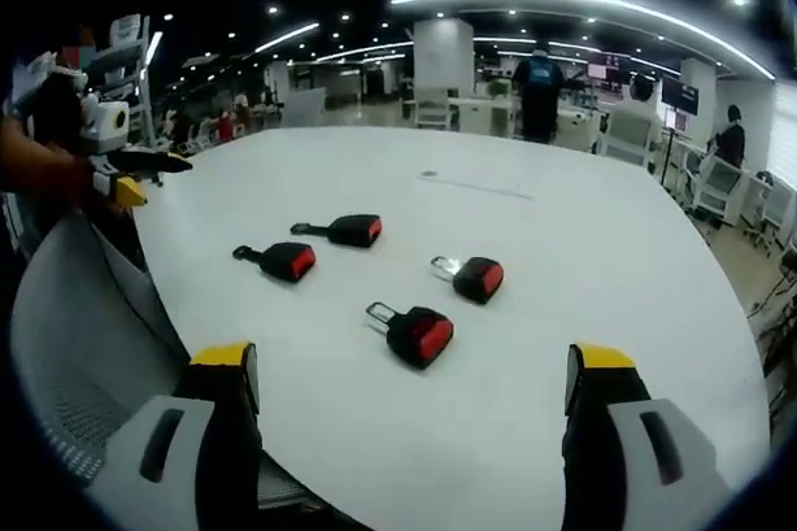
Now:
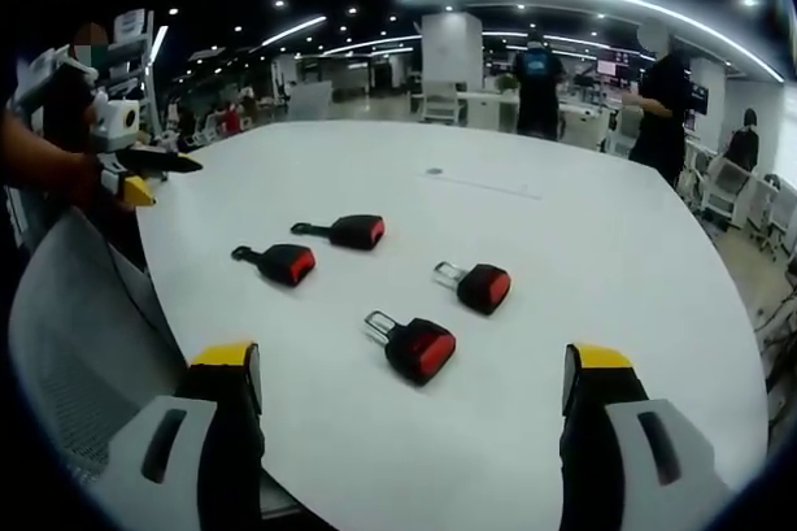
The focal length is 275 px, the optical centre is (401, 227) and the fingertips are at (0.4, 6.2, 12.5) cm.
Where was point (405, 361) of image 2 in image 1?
[406, 346]
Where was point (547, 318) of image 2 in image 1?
[540, 306]
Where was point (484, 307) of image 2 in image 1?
[480, 296]
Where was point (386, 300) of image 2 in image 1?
[385, 292]
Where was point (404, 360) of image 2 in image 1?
[404, 345]
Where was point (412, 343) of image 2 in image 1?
[412, 329]
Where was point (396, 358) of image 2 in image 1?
[397, 345]
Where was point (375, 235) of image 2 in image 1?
[373, 233]
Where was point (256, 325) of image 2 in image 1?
[257, 320]
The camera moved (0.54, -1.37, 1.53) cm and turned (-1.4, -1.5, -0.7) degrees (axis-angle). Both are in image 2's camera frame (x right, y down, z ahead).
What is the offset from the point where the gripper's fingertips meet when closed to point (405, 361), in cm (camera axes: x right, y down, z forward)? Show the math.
In image 1: (406, 346)
Lens distortion: too large to triangulate
Depth ≈ 20.4 cm
Right of the camera ≈ 0.3 cm
Down from the camera ≈ 10.9 cm
Offset = (right, down, depth) - fingertips = (0.3, 10.9, 20.4) - (0.4, 6.2, 12.5) = (-0.1, 4.7, 7.9) cm
Is that point where the fingertips would close? no
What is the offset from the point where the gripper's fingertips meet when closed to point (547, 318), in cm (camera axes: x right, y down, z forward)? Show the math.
In image 1: (540, 306)
Lens distortion: too large to triangulate
Depth ≈ 25.1 cm
Right of the camera ≈ 15.4 cm
Down from the camera ≈ 9.7 cm
Offset = (right, down, depth) - fingertips = (15.4, 9.7, 25.1) - (0.4, 6.2, 12.5) = (15.0, 3.5, 12.6) cm
Is that point where the fingertips would close? no
